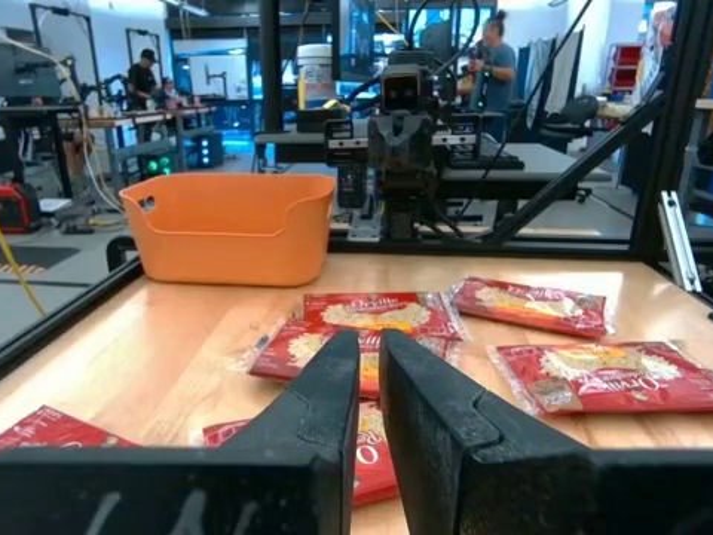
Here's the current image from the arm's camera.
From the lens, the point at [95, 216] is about 3.82 m away.
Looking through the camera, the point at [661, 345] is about 0.47 m away.
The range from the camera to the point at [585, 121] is 3.75 m.
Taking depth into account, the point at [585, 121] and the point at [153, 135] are 3.67 m apart.
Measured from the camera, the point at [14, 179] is 3.99 m away.
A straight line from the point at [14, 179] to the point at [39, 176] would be 0.26 m long.
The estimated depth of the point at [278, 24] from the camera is 1.07 m.
